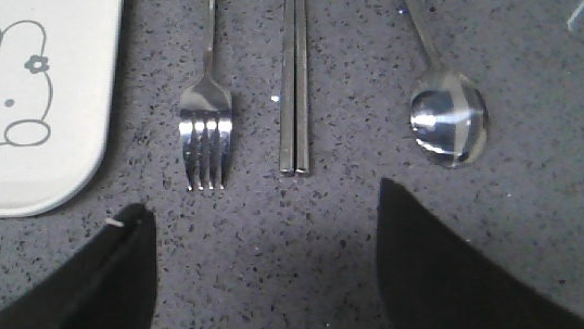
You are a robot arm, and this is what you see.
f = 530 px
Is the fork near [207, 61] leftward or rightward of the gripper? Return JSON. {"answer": "left"}
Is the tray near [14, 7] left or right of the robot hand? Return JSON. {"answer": "left"}
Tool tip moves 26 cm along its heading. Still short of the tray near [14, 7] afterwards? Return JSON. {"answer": false}
